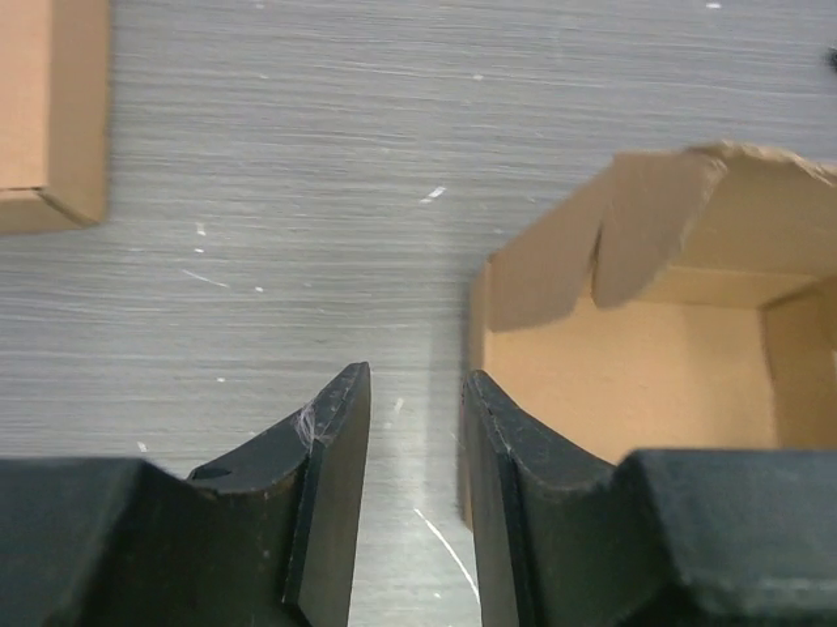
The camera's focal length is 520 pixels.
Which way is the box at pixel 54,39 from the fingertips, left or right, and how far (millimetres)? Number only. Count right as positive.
-257
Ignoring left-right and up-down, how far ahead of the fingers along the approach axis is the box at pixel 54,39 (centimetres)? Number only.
29.6
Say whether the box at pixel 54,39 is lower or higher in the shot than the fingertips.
higher
